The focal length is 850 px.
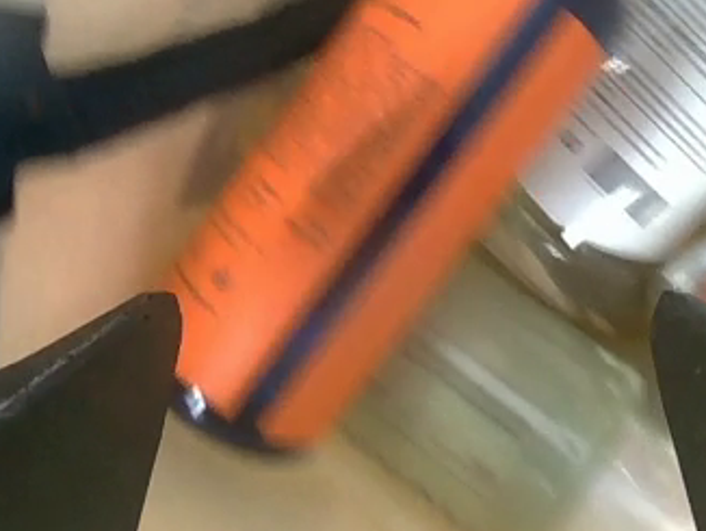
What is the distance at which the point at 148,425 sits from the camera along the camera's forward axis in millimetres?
141

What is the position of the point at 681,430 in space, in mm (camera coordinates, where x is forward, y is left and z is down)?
(133, -52, 26)

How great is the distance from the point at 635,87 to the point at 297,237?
104mm

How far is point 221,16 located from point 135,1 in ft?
0.091

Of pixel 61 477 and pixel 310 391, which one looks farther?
pixel 310 391

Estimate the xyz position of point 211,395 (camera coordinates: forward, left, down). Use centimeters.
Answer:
(18.8, 3.0, 2.8)

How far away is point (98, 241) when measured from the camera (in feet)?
0.591

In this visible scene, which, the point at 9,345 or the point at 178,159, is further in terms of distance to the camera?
the point at 178,159

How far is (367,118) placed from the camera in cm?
17.7

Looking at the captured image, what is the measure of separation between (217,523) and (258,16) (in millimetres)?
112

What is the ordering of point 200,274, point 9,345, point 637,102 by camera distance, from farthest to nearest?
point 637,102 → point 200,274 → point 9,345

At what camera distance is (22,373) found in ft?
0.362

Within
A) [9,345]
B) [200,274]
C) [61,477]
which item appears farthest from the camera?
[200,274]

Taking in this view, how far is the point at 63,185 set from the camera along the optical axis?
6.35 inches

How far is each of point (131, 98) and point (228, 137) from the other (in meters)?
0.042

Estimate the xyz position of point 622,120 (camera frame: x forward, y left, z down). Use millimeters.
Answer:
(224, -73, -39)

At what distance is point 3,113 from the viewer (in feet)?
0.456

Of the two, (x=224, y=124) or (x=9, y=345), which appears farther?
(x=224, y=124)

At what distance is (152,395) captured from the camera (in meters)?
0.143

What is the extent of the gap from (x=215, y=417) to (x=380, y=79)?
0.266ft

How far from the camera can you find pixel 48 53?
14.7 cm

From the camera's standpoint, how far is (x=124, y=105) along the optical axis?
165 mm
